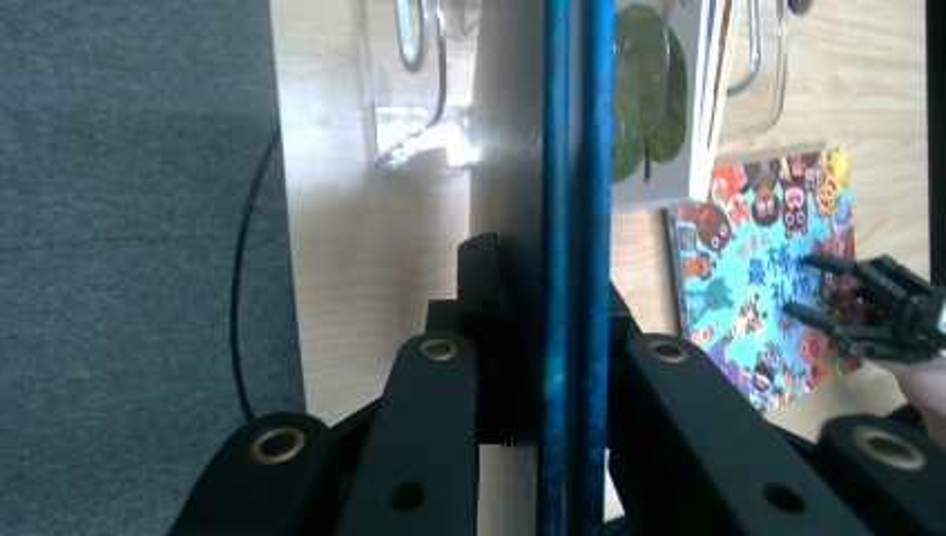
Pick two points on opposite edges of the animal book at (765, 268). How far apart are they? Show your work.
True span ≈ 25.3 cm
Edge pixels: (755, 162), (779, 404)
Span in the image = √((779 - 755)² + (404 - 162)²) = 243 px
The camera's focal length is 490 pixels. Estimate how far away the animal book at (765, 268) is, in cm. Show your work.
Distance from the camera = focal length × true span / span in the image = 490 × 25.3 / 243 = 51.0 cm
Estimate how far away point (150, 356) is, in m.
0.85
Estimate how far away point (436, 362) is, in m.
0.07
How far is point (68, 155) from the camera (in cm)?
79.3
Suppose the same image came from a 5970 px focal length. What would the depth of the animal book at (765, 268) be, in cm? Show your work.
Distance from the camera = focal length × true span / span in the image = 5970 × 25.3 / 243 = 621.6 cm
